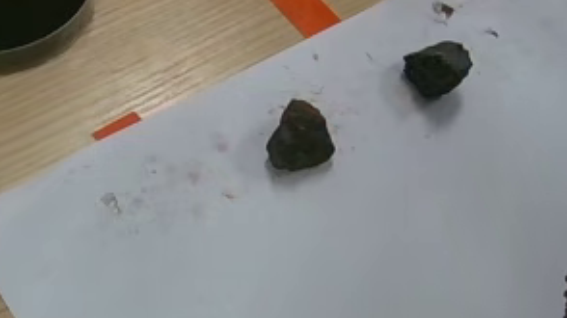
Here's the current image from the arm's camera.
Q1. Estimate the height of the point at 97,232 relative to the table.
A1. ~0.0 cm

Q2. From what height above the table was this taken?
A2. ~23.5 cm

